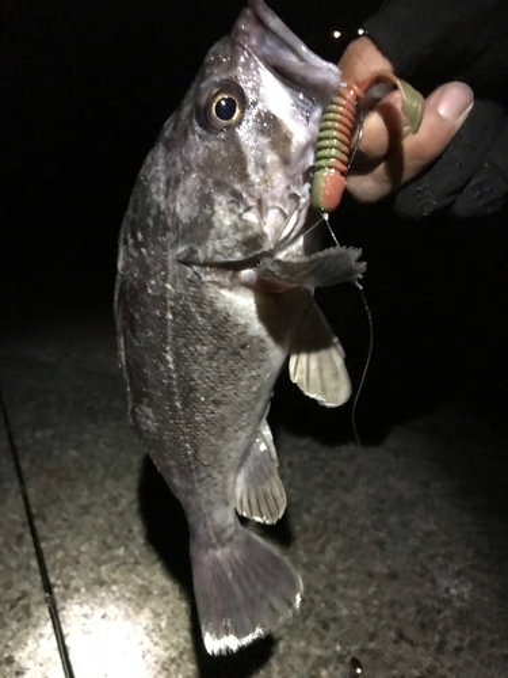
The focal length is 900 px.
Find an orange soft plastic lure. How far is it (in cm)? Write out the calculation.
Location: (343, 136)
Edge pixels: (313, 204), (393, 75)
Apparent size = √((393 - 313)² + (204 - 75)²) = 152 px
Physical size ≈ 6.8 cm
Distance = focal length · physical size / apparent size = 900 · 6.8 / 152 = 40.3 cm
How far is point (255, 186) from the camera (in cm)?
42.8
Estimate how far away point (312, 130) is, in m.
0.421
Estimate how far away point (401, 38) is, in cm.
45.4
